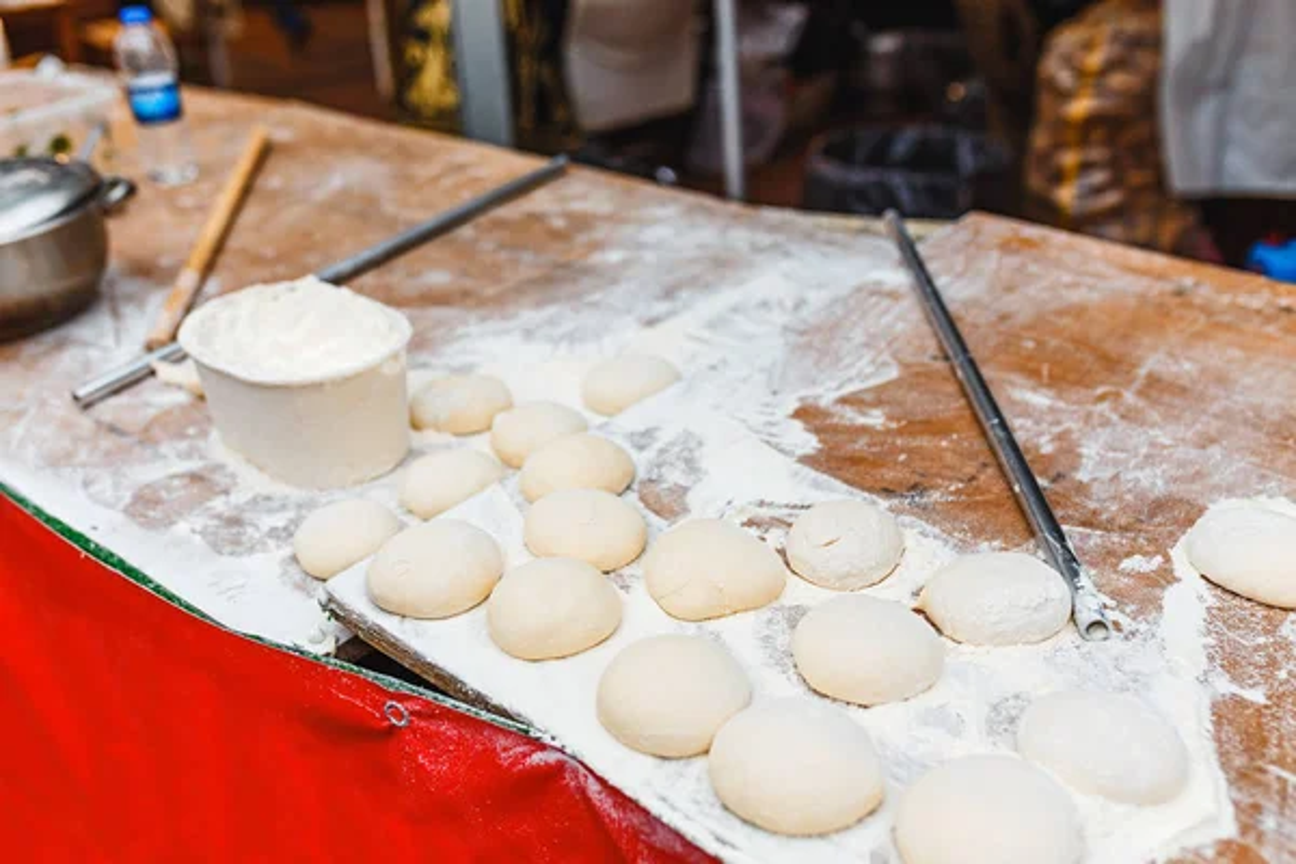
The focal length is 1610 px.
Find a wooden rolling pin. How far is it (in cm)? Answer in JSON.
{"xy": [208, 240], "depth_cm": 190.0}
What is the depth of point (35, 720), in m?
1.420
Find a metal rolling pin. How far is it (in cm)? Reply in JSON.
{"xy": [340, 273], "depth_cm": 179.5}
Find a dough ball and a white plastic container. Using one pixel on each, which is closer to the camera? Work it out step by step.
Dough ball: pixel (795, 767), depth: about 104.8 cm
White plastic container: pixel (305, 381), depth: about 133.6 cm
Compare the depths: 104.8 < 133.6
Closer: dough ball
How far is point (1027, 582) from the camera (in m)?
1.185
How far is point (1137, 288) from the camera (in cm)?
165.4
